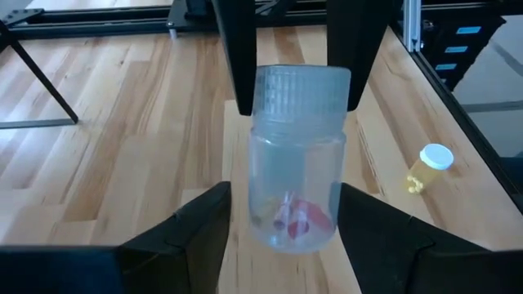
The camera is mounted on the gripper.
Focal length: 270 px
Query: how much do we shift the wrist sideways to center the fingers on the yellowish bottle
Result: Right: 150 mm
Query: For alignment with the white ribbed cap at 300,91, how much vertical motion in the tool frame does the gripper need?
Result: Up: 44 mm
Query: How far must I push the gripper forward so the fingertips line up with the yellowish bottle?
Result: 131 mm
